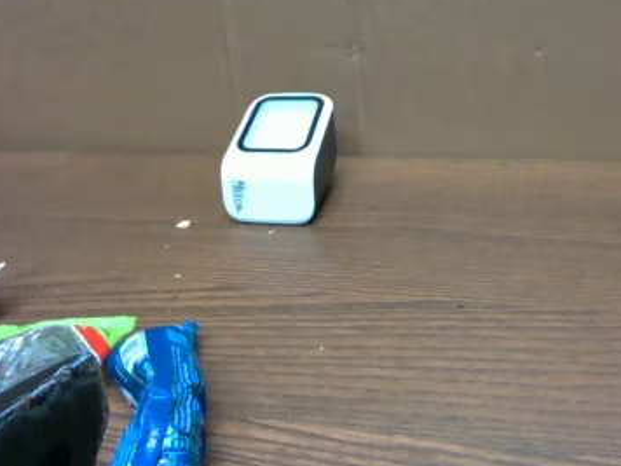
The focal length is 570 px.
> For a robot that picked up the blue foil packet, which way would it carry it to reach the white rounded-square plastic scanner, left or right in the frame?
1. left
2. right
2
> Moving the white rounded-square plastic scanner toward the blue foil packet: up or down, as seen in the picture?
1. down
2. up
1
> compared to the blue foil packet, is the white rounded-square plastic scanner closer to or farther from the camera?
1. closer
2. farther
2
